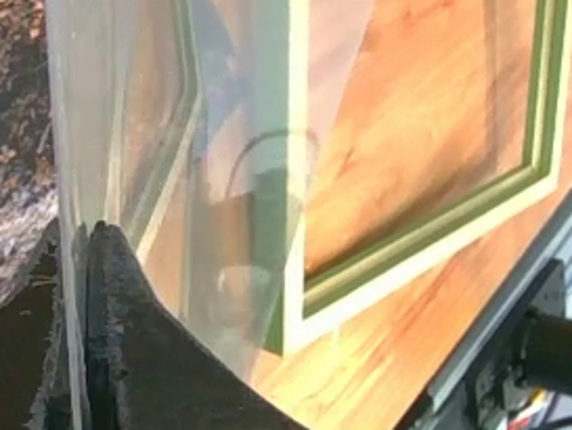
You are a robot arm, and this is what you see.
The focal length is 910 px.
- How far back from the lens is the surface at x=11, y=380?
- 81 millimeters.
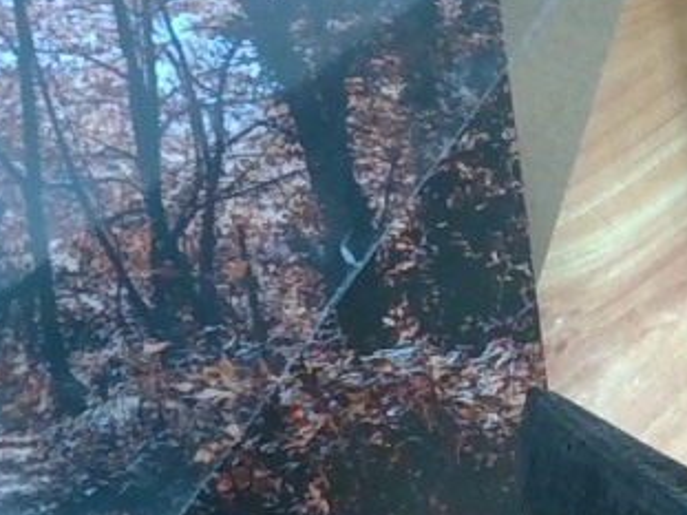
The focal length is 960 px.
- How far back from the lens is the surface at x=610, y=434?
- 125 millimeters.
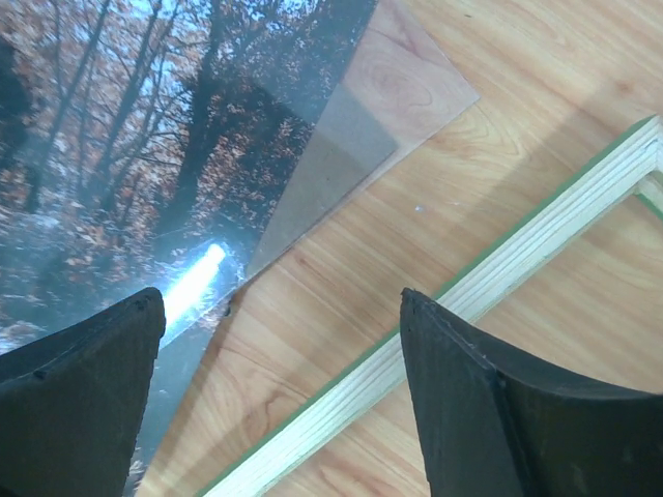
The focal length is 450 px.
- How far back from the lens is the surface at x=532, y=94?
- 230 millimeters.
